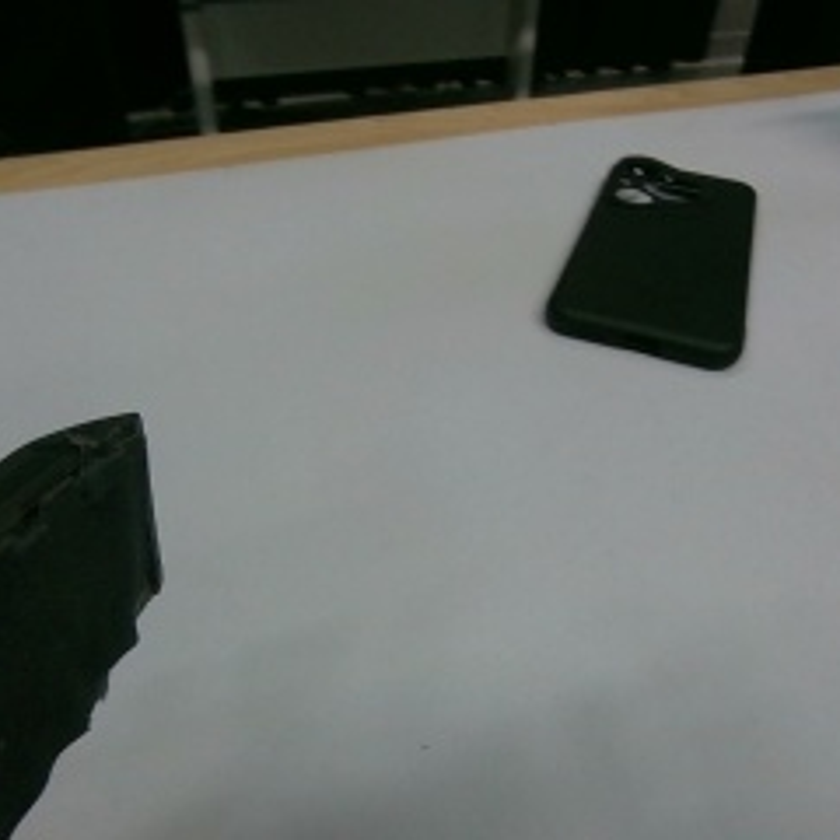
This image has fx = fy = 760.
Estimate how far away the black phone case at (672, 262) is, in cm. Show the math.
Actual size ≈ 7.3 cm
Opposite edges: (580, 241), (747, 279)
Size in pixels = √((747 - 580)² + (279 - 241)²) = 171 px
Distance from the camera = focal length · actual size / size in pixels = 760 · 7.3 / 171 = 32.4 cm
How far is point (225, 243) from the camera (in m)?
0.339
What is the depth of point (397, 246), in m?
0.345
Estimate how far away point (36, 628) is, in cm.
6.7
